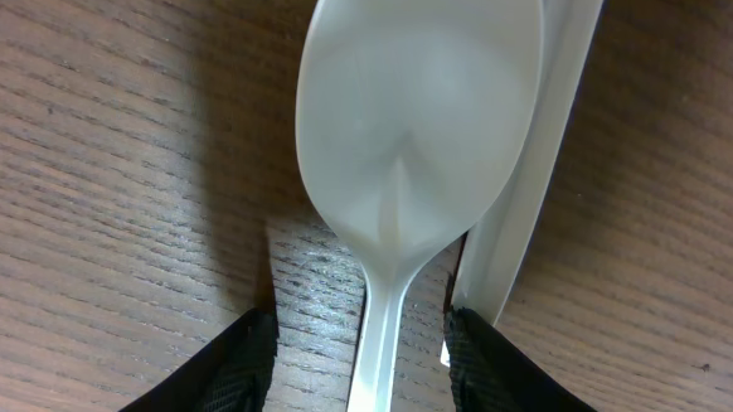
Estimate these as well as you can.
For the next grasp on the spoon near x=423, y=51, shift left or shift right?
Right, that's it.
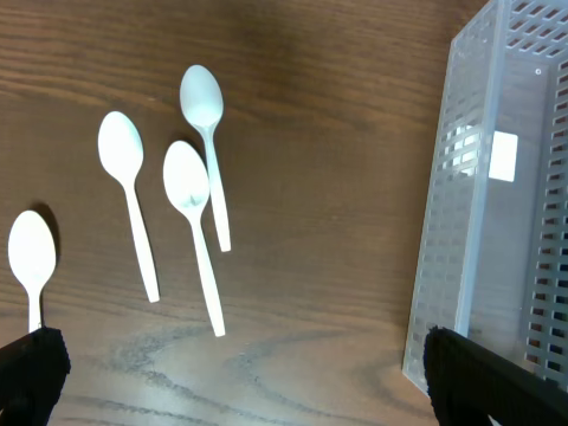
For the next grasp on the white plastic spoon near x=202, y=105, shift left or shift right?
Left, that's it.
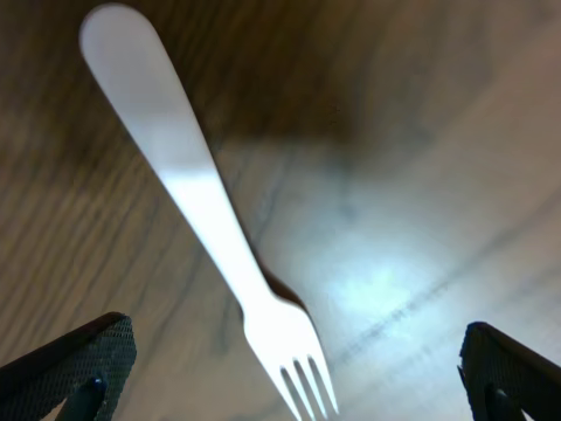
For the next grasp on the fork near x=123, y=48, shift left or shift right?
Left, that's it.
